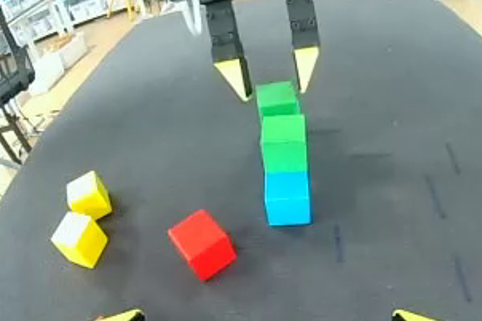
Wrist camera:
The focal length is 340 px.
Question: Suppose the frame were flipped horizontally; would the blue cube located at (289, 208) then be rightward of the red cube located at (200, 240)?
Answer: no

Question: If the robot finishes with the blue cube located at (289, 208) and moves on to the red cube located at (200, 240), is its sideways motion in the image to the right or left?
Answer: left

